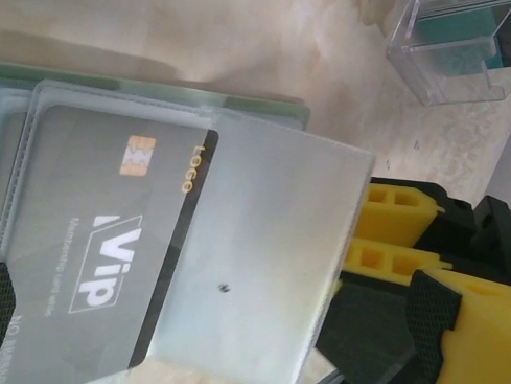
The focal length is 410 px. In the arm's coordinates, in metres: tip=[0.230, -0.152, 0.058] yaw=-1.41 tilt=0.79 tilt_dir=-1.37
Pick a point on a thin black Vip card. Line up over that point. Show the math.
Thin black Vip card: at (107, 201)
Spot straight below the gripper: (128, 226)
Gap right in the picture: about -0.004 m
Gap up in the picture: about 0.010 m
Picture right, in the arm's axes = (cos(yaw), sin(yaw)) = (cos(-1.41), sin(-1.41)) = (0.160, -0.987)
Picture up, in the arm's axes = (-sin(yaw), cos(yaw)) = (0.987, 0.160)
Move = gap right * picture right + gap up * picture up = -0.004 * (0.160, -0.987) + 0.010 * (0.987, 0.160) = (0.009, 0.006) m
Target = tip + move = (0.230, -0.152) + (0.009, 0.006) = (0.239, -0.146) m
Distance to move = sqrt(0.009^2 + 0.006^2) = 0.011 m
Lined up before the move (within 0.02 m)? 0.011 < 0.02, so yes
